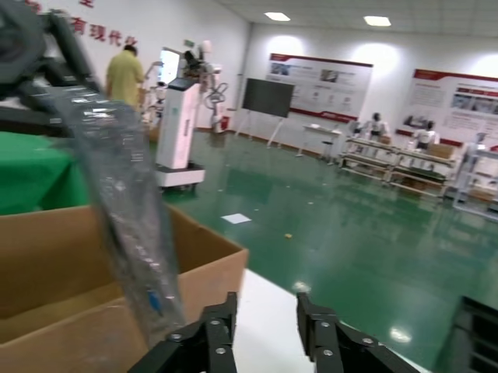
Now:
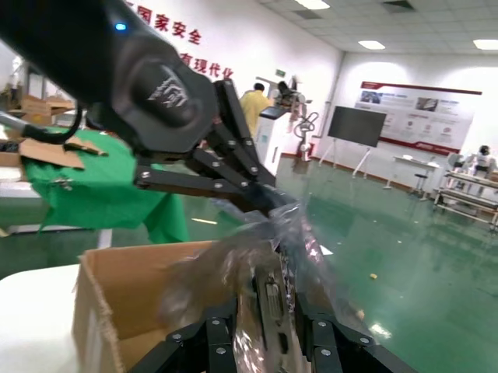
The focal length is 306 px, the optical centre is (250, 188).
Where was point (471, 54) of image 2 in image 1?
[363, 29]
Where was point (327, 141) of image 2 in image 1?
[241, 113]
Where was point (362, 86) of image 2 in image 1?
[272, 58]
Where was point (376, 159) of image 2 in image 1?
[288, 129]
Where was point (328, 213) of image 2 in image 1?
[246, 183]
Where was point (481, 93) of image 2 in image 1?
[372, 66]
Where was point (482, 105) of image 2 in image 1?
[374, 76]
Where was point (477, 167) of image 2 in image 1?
[372, 132]
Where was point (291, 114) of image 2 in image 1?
[200, 85]
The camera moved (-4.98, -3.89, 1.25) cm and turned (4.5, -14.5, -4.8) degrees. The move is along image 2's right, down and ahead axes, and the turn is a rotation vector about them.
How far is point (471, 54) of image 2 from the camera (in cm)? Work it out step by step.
Same point in image 1: (363, 29)
Lens distortion: small
With the camera's turn undone = (363, 29) rotated by (-4.5, 14.5, 4.8) degrees = (470, 53)
Parallax in x = 470 − 471 = -1 px, too small to triangulate
Depth ≈ 599.4 cm
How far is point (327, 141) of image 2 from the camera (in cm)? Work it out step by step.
Same point in image 1: (241, 113)
Lens distortion: small
With the camera's turn undone = (241, 113) rotated by (-4.5, 14.5, 4.8) degrees = (325, 139)
Parallax in x = 325 − 327 = -2 px, too small to triangulate
Depth ≈ 738.8 cm
